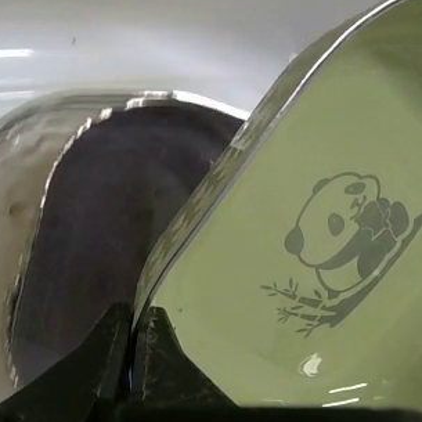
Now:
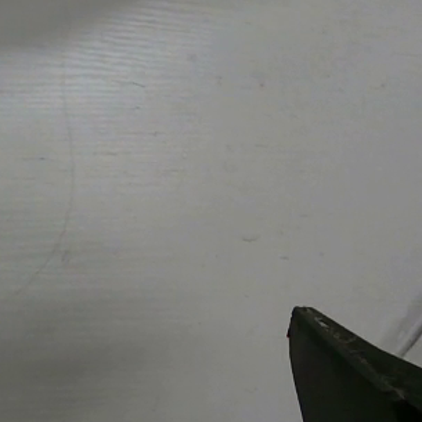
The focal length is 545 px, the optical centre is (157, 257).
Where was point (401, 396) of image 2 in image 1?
on the gripper
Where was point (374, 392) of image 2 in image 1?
on the gripper
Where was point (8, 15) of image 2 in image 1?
out of view
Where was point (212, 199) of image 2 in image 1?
out of view
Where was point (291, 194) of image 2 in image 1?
out of view
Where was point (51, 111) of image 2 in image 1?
out of view
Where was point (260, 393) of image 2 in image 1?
out of view
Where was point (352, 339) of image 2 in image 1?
on the gripper
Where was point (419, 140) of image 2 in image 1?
out of view
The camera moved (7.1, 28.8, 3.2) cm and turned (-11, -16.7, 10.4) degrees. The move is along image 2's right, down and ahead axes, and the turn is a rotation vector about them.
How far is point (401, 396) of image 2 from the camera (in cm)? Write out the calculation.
In image 1: it moves with the camera, so can't triangulate
Depth ≈ 8.4 cm
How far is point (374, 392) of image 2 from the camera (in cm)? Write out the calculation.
In image 1: it moves with the camera, so can't triangulate
Depth ≈ 9.1 cm
